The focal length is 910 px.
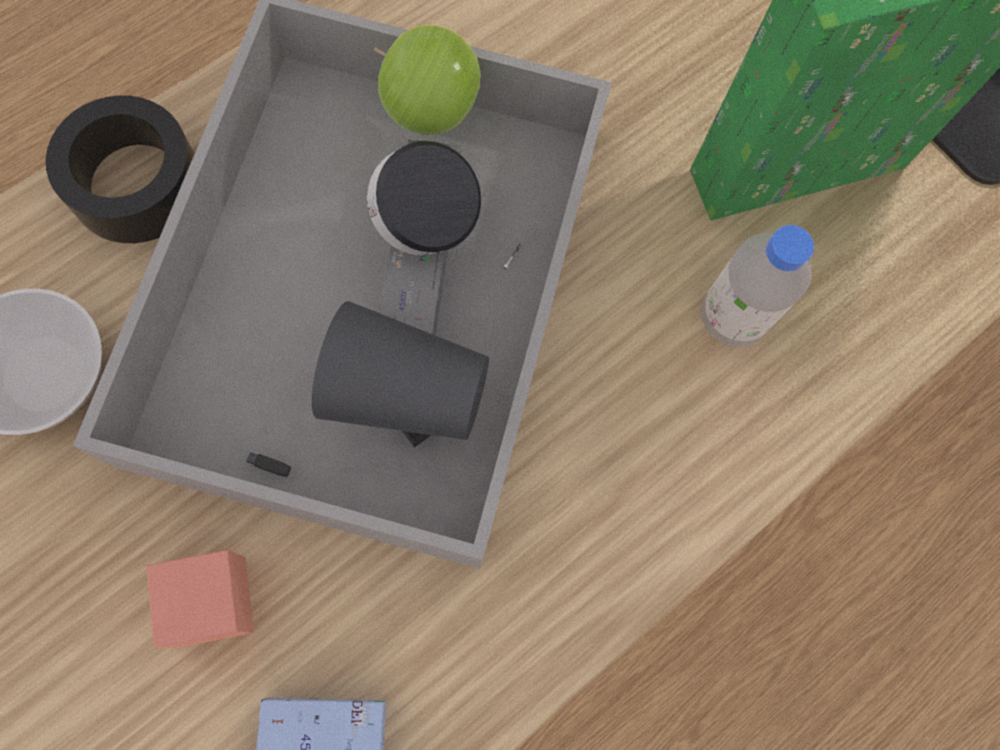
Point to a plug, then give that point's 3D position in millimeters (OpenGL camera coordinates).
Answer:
[269,464], at (-179, -70, -709)

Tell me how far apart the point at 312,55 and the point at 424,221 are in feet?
0.758

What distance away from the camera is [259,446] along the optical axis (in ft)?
2.365

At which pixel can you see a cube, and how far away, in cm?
(199, 599), 63.4 cm

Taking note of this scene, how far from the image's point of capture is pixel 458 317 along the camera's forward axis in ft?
2.492

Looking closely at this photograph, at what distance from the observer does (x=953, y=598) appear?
1.364 m

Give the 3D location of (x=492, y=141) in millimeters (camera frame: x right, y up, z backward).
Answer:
(-7, 208, -809)

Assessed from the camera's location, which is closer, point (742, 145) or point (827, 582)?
point (742, 145)

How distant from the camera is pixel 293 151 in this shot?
2.615ft

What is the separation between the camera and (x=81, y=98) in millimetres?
1539

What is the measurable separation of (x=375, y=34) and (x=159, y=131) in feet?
0.638

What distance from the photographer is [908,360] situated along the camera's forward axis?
2.526 feet

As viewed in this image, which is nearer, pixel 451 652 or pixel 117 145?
pixel 451 652

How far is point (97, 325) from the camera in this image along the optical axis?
0.747 metres

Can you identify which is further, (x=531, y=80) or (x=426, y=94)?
(x=531, y=80)

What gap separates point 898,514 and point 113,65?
1.484 meters

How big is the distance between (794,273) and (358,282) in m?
0.348

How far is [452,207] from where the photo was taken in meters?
0.702

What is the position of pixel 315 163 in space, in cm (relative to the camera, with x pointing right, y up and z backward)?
(-16.1, 18.4, -79.4)
